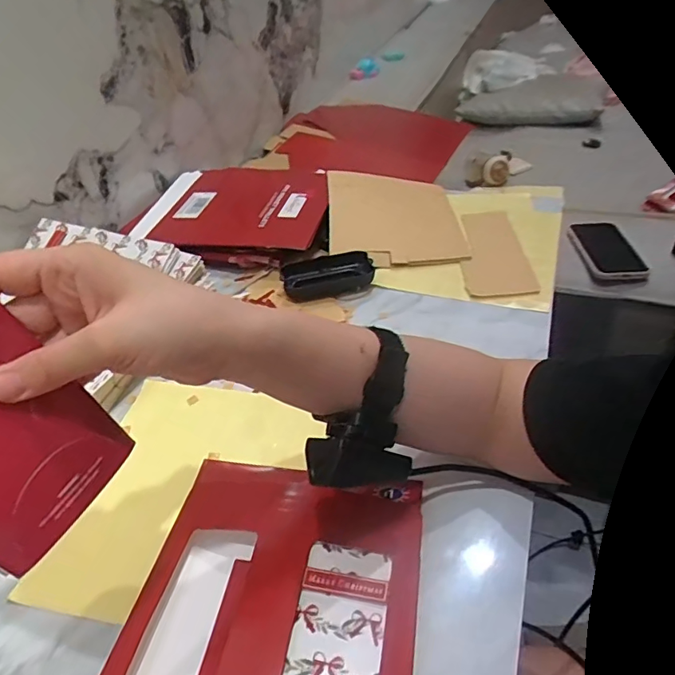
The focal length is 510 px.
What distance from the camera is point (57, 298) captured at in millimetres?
253

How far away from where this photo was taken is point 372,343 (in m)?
0.326

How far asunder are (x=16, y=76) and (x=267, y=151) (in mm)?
566

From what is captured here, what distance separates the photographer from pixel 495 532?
1.261 ft

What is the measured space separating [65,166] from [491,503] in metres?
0.636

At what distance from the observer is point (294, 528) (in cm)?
39.2

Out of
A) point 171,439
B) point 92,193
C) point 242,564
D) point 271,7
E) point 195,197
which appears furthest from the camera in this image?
point 271,7

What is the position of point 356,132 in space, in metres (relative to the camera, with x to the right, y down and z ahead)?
(0.041, -0.453, 1.122)

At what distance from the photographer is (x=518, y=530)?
15.15 inches

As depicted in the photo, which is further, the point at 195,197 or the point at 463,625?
the point at 195,197

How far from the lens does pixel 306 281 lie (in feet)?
2.024

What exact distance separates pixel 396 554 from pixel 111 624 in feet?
0.692

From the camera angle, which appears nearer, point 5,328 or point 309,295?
point 5,328

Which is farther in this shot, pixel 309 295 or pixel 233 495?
pixel 309 295

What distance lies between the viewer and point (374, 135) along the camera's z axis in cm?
112.5

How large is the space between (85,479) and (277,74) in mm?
1055

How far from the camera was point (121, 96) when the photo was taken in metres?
0.703

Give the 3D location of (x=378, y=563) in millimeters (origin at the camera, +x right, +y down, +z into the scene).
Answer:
(29, 158, 355)

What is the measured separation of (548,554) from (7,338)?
3.195ft

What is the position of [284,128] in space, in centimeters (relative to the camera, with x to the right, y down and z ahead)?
(-12.1, -47.4, 115.6)

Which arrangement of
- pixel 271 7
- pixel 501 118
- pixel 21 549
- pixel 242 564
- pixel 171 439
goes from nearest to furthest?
pixel 21 549
pixel 242 564
pixel 171 439
pixel 271 7
pixel 501 118

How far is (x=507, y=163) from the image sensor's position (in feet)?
4.202

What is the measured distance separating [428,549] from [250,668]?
146mm
